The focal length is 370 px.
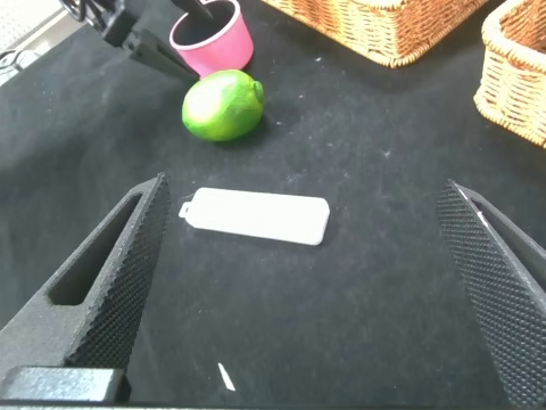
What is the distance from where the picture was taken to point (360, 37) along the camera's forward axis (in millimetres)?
362

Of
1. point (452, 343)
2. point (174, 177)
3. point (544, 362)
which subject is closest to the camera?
point (544, 362)

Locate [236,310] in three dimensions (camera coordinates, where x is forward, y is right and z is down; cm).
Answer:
(28.2, -2.8, 8.1)

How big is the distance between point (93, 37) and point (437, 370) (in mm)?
693

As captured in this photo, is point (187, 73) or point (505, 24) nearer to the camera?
point (505, 24)

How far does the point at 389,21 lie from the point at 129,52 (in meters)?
0.24

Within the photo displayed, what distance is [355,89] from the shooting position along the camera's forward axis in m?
0.36

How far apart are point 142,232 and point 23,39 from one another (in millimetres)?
2773

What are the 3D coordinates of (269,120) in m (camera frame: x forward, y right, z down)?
(0.378, -0.004, -0.086)

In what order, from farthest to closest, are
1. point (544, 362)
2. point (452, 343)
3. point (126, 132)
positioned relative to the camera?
point (126, 132) > point (452, 343) > point (544, 362)

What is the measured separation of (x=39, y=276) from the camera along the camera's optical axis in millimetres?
380

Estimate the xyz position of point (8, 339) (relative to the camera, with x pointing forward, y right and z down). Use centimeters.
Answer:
(7.1, -5.1, 2.6)

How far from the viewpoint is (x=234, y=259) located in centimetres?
30.7

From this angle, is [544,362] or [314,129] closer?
[544,362]

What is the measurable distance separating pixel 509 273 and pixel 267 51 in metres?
0.41

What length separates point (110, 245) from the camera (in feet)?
0.33

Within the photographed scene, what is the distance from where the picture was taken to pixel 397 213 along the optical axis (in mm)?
276

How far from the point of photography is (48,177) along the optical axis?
466mm

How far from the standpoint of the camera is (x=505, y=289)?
8.8cm

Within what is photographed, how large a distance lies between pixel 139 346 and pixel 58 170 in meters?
0.28

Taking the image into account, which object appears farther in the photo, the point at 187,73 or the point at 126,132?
the point at 126,132

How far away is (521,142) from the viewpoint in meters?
0.27

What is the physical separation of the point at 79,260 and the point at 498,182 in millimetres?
269
